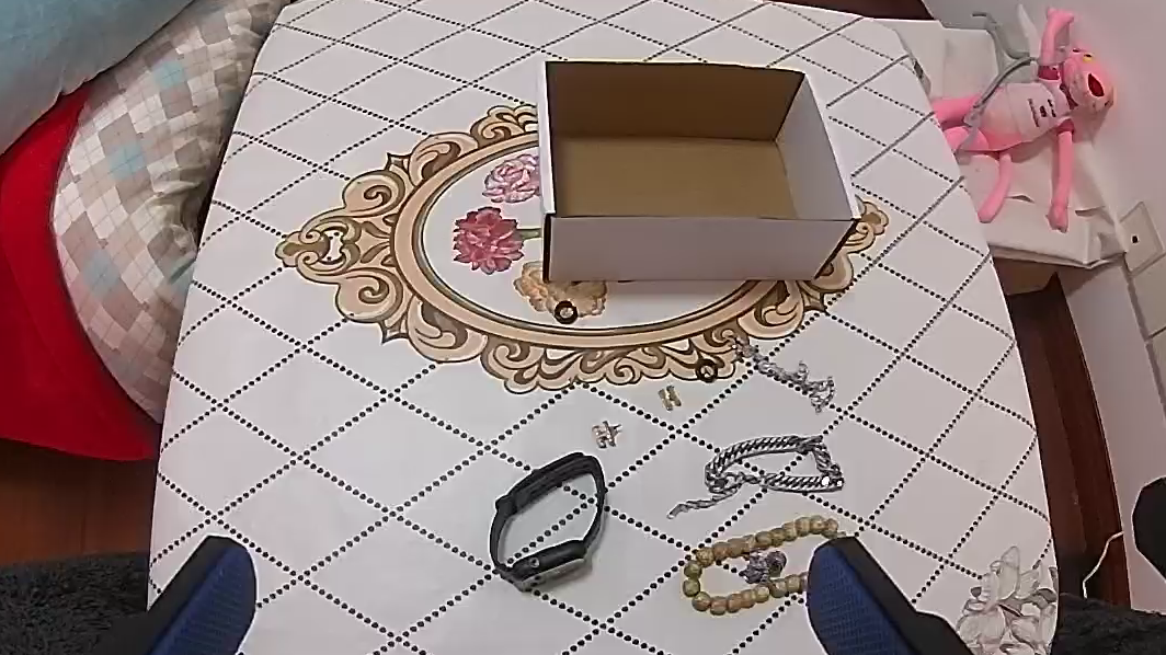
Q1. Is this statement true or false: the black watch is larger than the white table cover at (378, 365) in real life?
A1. false

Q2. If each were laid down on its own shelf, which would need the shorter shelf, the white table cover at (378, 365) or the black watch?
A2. the black watch

